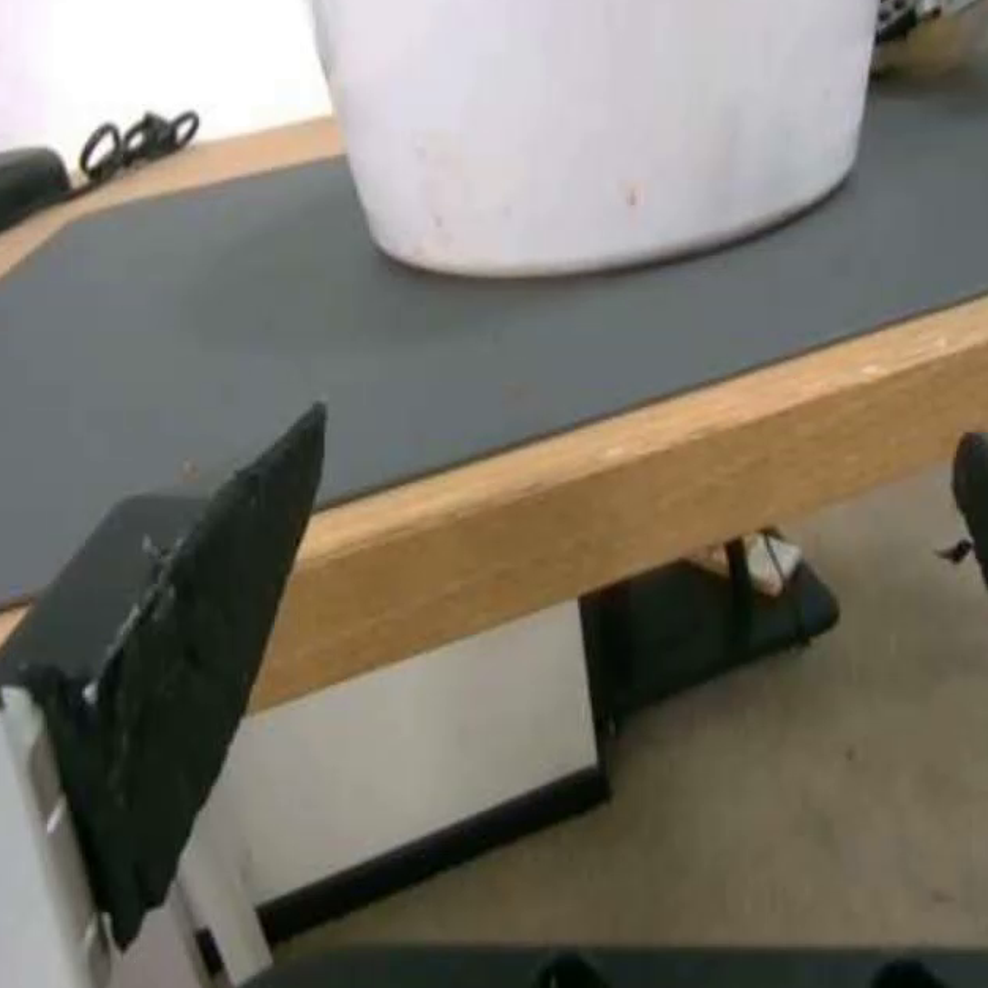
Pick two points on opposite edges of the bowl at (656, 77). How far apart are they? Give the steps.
Physical span ≈ 18.8 cm
Edge pixels: (325, 77), (868, 77)
Apparent span = 868 − 325 = 543 px
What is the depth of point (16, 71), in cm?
66.8
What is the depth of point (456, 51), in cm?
21.6
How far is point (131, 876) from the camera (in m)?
0.080
